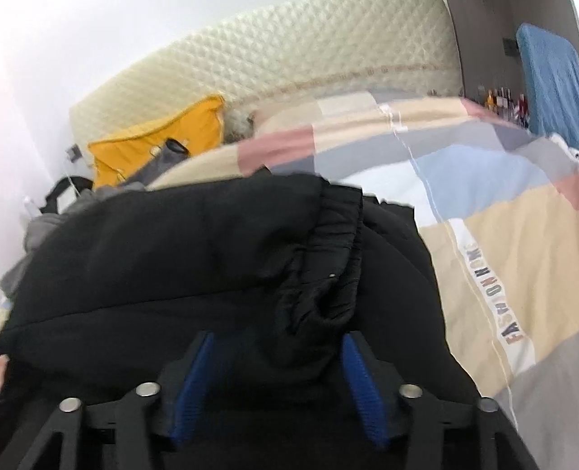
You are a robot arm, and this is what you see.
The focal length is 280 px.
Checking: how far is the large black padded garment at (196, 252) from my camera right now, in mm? 151
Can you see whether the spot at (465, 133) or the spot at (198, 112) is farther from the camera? spot at (198, 112)
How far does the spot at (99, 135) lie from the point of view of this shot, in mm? 997
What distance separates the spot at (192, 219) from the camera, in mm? 159
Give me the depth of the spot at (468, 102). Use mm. 625
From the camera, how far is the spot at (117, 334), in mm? 137
